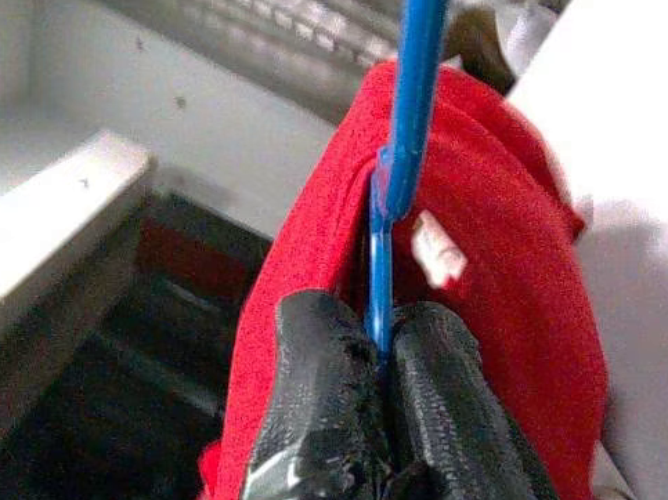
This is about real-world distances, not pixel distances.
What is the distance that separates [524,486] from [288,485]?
0.025 meters

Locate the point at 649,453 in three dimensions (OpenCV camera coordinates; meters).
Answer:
(0.123, 0.080, 0.215)

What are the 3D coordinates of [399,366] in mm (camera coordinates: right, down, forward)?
(9, 16, 76)

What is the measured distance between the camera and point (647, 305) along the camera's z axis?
25.9 cm

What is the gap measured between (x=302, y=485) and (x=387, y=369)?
2.6 cm

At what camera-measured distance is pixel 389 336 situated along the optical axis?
8.4 centimetres

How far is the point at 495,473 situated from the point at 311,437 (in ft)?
0.066

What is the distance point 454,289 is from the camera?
0.114 meters

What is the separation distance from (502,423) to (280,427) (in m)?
0.027

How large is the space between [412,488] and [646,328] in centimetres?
23.4

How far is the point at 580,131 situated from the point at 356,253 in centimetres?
41.0

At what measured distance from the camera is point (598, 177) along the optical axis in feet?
1.249

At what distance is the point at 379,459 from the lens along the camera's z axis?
2.43 inches

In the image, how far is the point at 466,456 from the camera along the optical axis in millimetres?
61

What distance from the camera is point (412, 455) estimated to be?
64 millimetres

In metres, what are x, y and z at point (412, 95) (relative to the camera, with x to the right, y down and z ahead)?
(0.010, -0.019, 0.069)

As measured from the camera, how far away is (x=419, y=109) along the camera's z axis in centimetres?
7.0

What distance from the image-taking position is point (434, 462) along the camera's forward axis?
0.202ft

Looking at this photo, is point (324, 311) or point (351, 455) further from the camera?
point (324, 311)
